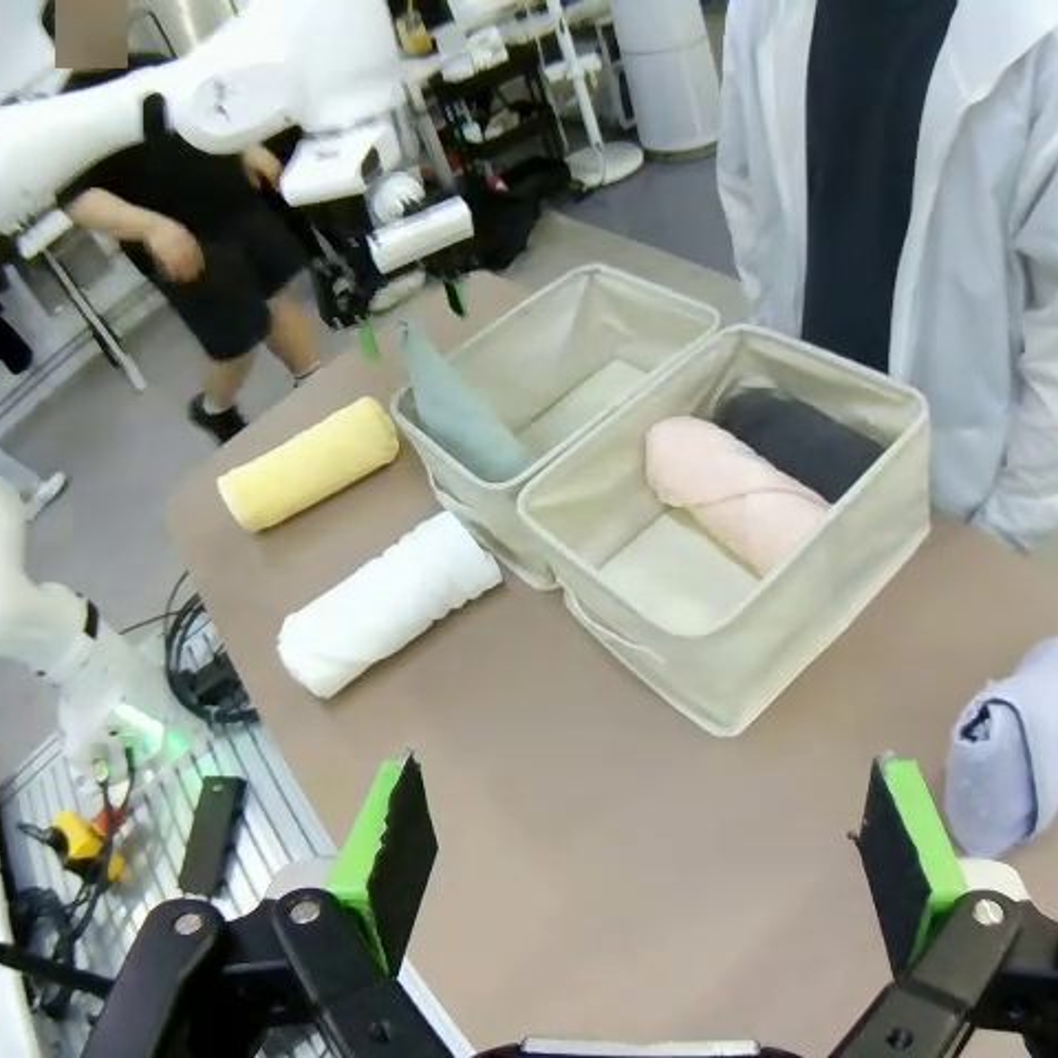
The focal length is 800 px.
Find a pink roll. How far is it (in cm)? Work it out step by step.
Pixel: (761, 512)
Opposite edges: (701, 520), (753, 452)
Span in pixels = √((753 - 701)² + (520 - 452)²) = 86 px
True span ≈ 7.4 cm
Depth = focal length × true span / span in pixels = 800 × 7.4 / 86 = 68.8 cm
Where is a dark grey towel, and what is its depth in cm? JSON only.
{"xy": [810, 446], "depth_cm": 67.6}
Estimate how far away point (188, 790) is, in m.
0.875
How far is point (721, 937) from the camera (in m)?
0.517
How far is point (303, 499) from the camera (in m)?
0.885
